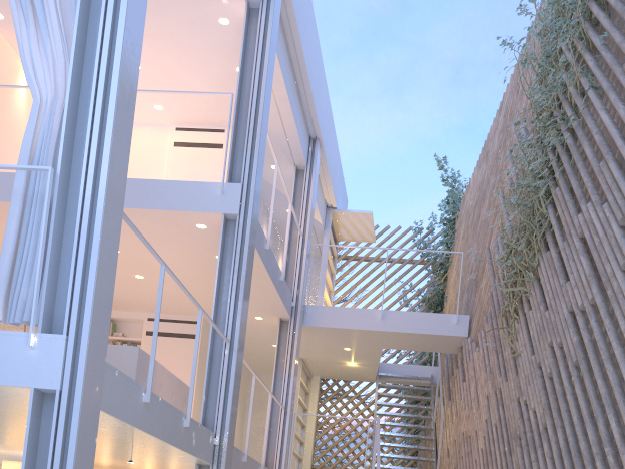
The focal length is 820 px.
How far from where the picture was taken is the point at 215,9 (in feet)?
16.9

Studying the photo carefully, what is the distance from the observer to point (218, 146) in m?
6.29

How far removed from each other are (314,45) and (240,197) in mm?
1936

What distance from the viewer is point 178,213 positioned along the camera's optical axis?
469cm

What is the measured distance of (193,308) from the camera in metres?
6.33

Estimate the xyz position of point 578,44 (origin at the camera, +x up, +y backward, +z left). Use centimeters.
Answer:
(77, -402, -115)

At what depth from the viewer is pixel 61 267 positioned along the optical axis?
2.64 meters

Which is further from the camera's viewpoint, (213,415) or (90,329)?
(213,415)

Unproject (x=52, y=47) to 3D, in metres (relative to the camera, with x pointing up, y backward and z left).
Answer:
(0.55, -2.97, 0.83)

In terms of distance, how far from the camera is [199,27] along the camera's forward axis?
5.33 m

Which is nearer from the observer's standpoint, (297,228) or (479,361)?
(479,361)

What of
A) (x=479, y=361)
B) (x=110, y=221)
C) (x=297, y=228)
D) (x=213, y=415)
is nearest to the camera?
(x=110, y=221)

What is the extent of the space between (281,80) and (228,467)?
2.59m

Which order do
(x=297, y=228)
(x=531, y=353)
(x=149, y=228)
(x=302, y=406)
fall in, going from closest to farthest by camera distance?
(x=531, y=353)
(x=149, y=228)
(x=297, y=228)
(x=302, y=406)

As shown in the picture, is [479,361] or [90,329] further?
[479,361]

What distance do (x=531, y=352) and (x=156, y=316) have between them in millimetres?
1799

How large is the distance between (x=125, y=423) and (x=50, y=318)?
0.59m

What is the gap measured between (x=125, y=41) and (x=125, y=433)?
4.56 ft

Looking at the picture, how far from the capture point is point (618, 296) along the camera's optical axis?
9.13ft

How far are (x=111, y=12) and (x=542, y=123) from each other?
7.65 ft

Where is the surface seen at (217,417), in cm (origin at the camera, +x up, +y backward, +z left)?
(-92, -423, 49)

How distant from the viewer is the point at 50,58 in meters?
2.94

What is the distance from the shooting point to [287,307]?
20.3 feet
